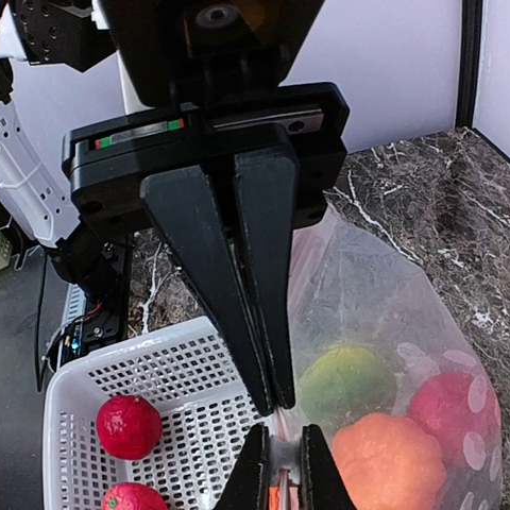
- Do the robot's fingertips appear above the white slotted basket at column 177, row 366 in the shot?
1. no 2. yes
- 1
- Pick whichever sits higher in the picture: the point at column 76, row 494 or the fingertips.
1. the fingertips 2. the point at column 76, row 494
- 1
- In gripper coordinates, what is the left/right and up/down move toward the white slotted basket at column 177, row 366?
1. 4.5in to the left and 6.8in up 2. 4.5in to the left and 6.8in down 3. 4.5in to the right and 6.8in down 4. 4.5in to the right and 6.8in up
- 2
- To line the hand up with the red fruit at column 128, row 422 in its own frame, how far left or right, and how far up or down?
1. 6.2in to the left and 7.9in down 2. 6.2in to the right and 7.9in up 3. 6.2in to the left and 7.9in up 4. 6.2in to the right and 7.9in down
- 1
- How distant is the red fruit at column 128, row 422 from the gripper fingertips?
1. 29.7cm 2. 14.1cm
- 1
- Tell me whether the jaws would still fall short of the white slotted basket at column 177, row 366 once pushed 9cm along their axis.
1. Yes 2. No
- 1
